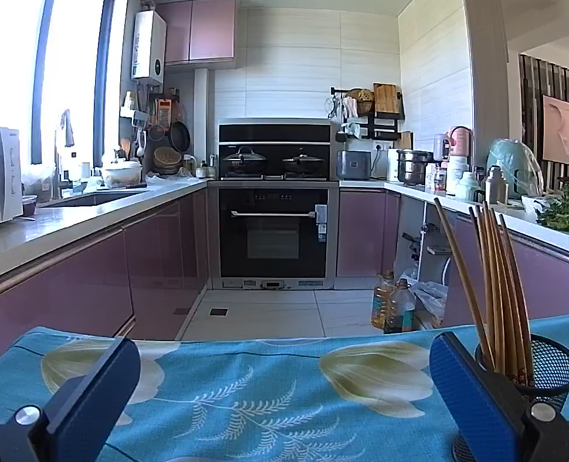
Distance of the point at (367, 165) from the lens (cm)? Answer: 258.0 cm
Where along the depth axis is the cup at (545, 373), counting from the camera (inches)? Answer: 8.7 in
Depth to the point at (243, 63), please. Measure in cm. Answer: 280.9 cm
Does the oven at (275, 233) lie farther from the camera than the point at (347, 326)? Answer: yes
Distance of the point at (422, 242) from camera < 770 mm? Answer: no
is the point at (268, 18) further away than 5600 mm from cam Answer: no
